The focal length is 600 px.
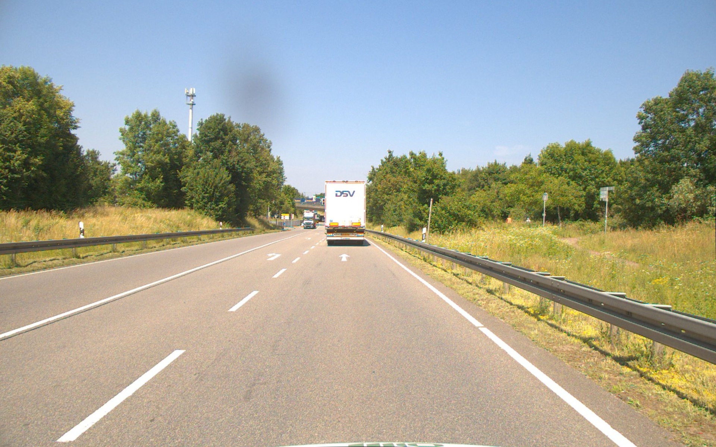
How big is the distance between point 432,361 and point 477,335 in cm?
164

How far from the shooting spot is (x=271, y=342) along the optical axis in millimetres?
7641

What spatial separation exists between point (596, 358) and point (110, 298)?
28.9ft

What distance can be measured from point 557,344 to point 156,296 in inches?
312

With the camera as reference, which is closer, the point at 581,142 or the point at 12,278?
the point at 12,278

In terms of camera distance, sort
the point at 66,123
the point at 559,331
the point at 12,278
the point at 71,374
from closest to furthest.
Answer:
the point at 71,374, the point at 559,331, the point at 12,278, the point at 66,123

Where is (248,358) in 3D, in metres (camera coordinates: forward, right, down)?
(6.78, -1.29, 1.49)

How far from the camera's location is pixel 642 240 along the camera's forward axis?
26.0m

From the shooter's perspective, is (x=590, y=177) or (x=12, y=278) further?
(x=590, y=177)

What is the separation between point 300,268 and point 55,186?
120 feet

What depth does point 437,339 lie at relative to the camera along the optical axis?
7803 mm

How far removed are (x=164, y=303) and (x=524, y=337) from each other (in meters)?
6.51

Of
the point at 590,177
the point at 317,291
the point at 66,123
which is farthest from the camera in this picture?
the point at 590,177

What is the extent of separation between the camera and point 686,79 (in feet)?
141

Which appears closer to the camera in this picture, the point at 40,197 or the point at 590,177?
the point at 40,197

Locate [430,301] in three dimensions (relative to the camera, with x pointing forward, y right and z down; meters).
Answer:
(11.44, 1.26, 1.48)

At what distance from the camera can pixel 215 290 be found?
1295cm

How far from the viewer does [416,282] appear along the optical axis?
1514 centimetres

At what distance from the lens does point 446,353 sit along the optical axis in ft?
22.9

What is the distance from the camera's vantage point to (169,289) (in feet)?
42.9

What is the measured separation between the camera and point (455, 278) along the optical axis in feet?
51.3

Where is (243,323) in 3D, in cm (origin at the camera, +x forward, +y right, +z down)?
(900, -180, 147)

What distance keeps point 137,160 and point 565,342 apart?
7689 cm
